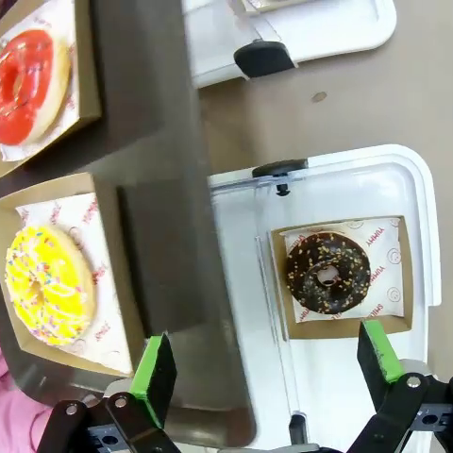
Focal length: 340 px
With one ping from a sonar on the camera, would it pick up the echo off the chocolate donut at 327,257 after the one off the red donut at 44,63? Yes
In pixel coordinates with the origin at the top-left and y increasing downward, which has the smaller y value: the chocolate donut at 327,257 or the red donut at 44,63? The red donut
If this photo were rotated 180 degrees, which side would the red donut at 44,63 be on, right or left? Right
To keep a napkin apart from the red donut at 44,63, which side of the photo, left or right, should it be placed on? Right
